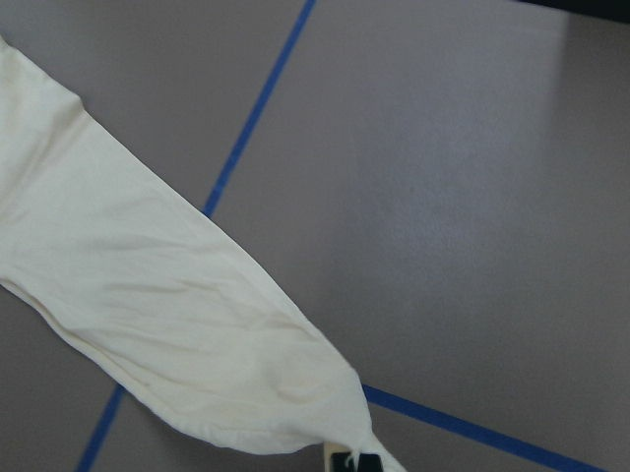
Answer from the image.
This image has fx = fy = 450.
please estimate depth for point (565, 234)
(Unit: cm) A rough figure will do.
About 35 cm.

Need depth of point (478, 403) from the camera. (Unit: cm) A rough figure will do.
About 31 cm.

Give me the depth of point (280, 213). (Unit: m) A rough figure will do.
About 0.38 m.

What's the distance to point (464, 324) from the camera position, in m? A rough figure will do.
About 0.33 m.

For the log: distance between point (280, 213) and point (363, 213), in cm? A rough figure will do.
About 7 cm.

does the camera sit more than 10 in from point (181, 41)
Yep.

